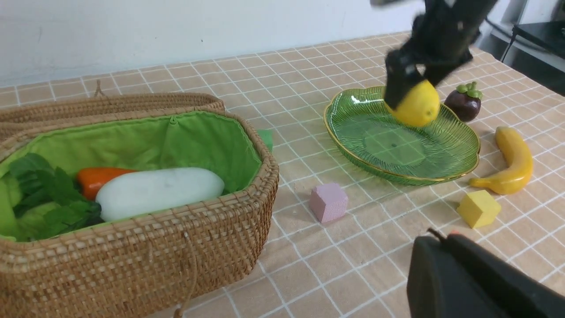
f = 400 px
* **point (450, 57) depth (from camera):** 0.45 meters.
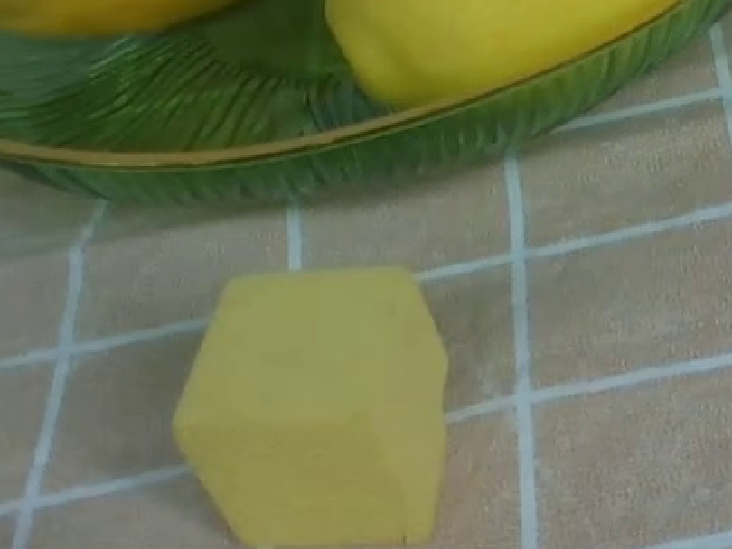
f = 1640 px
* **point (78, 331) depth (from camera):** 0.36 meters.
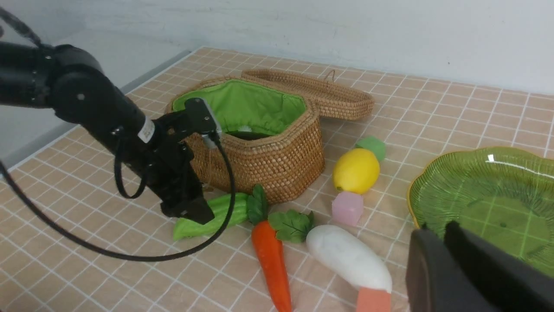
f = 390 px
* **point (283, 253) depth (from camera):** 0.54 meters.
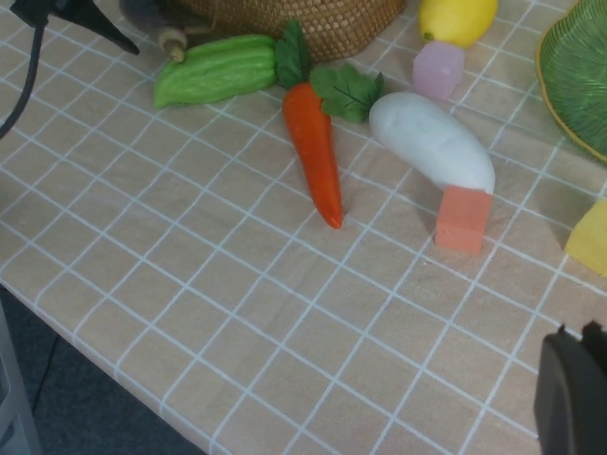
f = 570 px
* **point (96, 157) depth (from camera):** 0.56 meters.
